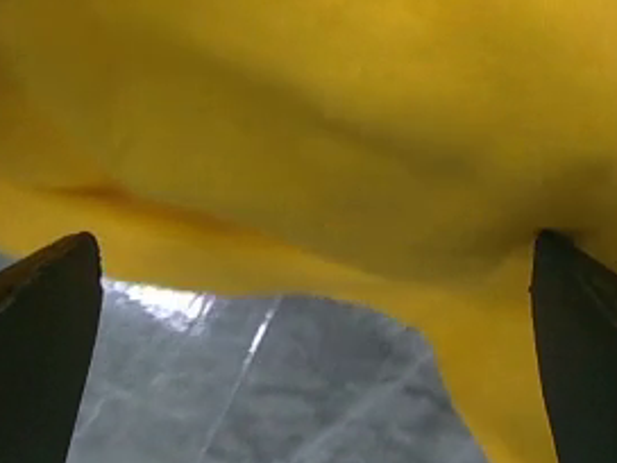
Input: Check: the table seen at (280,461) nearer than 20 cm to camera?
Output: nope
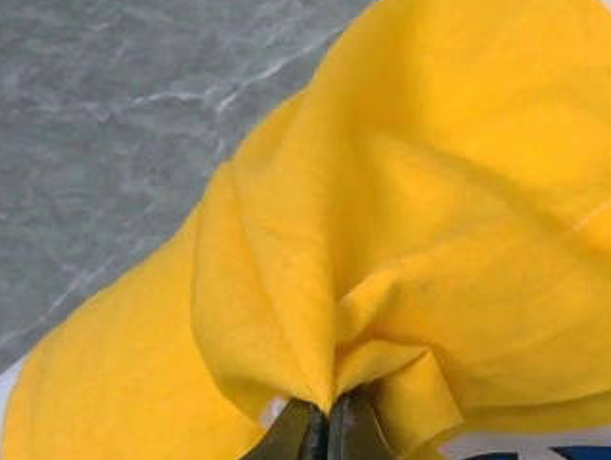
Input: Check: the pillowcase seen at (326,395) nearer than 6 cm to camera?
Output: nope
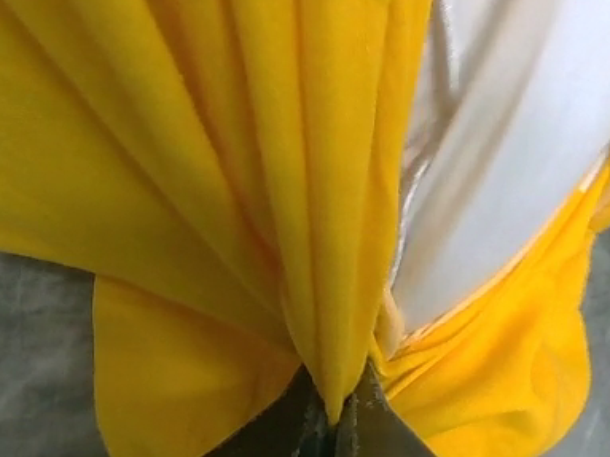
Input: Check: the surface at (496,344) nearer than 10 cm to camera?
Output: nope
